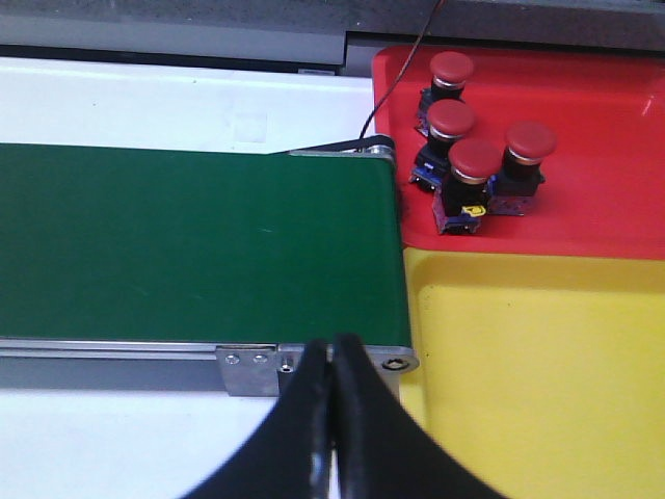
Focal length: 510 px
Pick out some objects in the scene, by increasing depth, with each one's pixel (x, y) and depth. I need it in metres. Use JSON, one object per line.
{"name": "green board", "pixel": [97, 243], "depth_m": 0.317}
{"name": "yellow tray", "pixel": [543, 377], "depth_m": 0.353}
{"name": "small bottle with red cap", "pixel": [461, 202], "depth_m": 0.391}
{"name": "small bottle with red cap", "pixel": [450, 121], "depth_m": 0.393}
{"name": "small bottle with red cap", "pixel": [512, 190], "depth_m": 0.412}
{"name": "small bottle with red cap", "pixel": [450, 70], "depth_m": 0.431}
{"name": "red tray", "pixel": [603, 193], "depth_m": 0.464}

